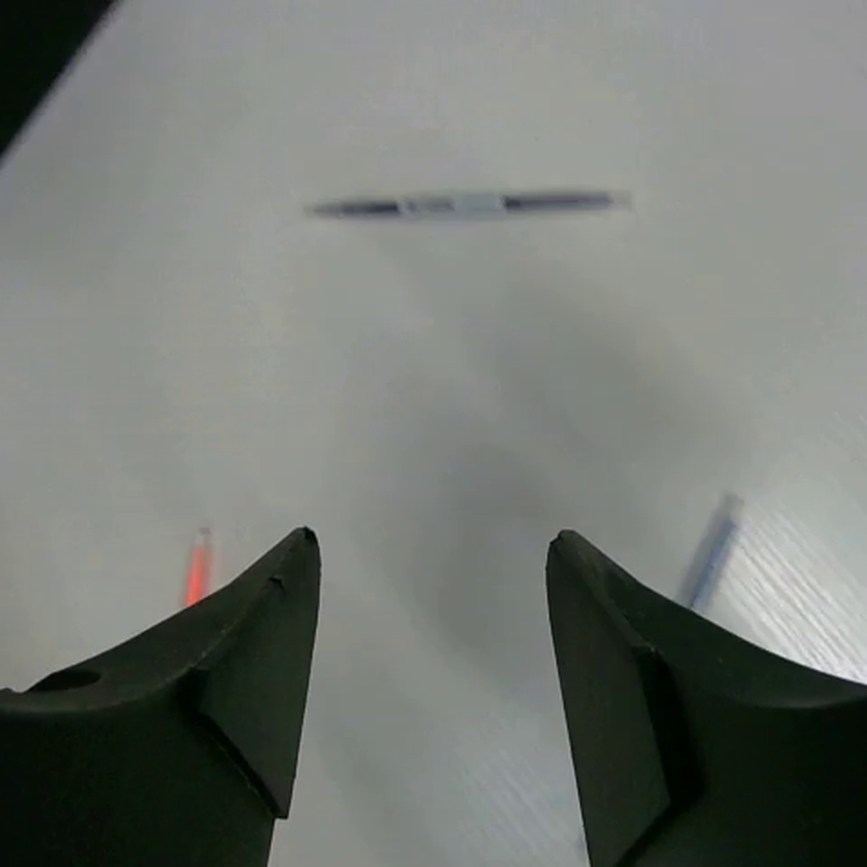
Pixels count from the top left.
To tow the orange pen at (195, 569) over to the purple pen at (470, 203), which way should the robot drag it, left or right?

right

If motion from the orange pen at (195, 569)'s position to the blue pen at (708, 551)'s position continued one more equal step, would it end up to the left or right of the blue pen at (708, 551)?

right

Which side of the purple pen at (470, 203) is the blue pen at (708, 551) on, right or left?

right

